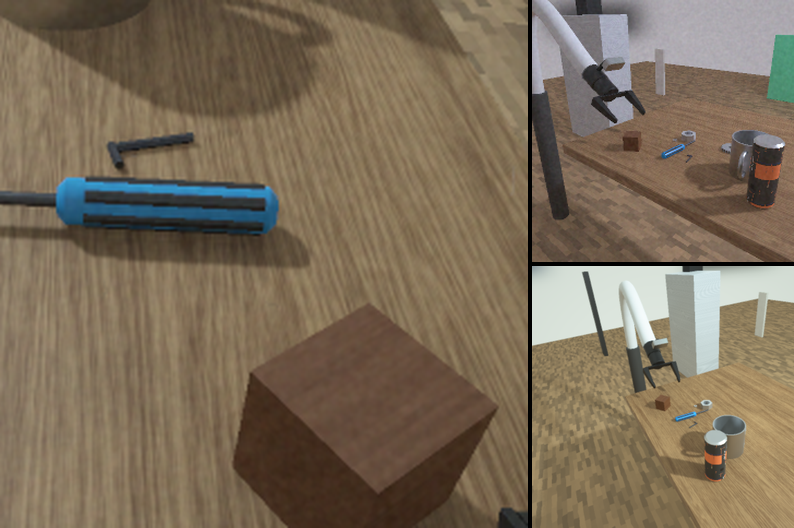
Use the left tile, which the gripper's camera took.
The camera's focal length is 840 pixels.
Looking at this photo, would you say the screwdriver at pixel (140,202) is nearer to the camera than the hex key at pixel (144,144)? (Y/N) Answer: Y
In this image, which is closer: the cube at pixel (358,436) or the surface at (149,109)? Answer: The cube at pixel (358,436)
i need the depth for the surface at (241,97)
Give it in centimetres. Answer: 37.9 centimetres
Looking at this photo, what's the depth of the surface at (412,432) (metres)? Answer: 0.200 metres
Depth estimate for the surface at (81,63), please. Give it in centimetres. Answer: 38.5 centimetres
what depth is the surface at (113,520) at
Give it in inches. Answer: 8.5 inches
